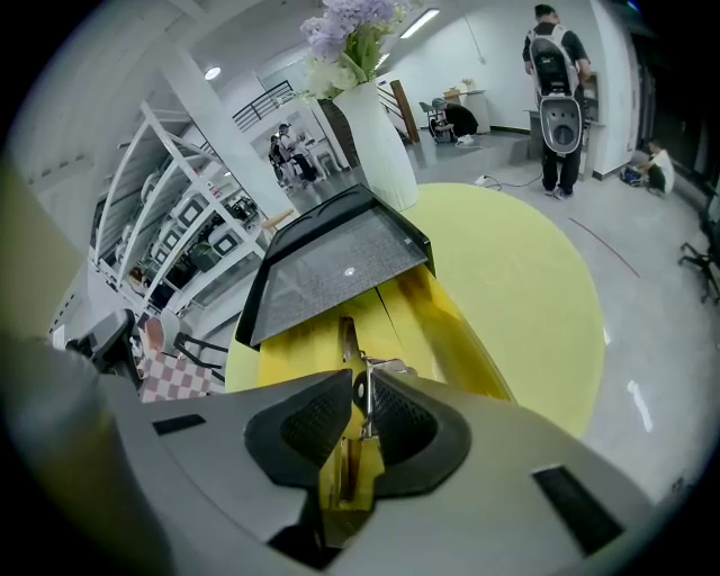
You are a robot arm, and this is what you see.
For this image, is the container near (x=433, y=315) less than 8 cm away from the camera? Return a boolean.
false
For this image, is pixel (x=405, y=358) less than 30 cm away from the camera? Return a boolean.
true
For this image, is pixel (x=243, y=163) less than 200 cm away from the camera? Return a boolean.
true
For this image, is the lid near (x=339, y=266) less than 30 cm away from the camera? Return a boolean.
true
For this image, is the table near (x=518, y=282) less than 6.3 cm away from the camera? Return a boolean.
false
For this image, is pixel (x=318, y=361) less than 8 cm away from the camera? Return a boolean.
false
